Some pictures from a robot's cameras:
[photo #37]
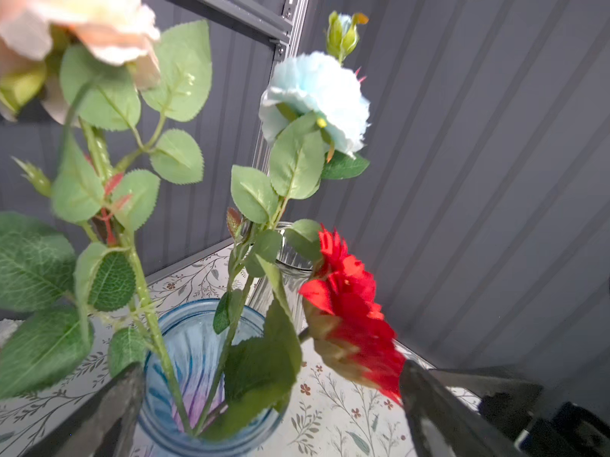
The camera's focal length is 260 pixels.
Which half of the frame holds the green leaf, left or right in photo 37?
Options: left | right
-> left
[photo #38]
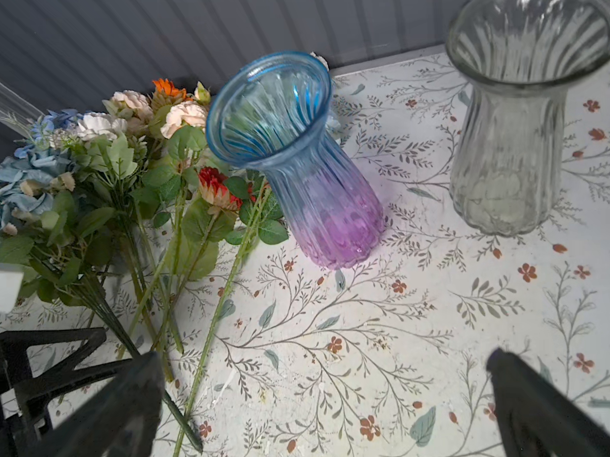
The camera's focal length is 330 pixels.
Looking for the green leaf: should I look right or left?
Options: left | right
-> right
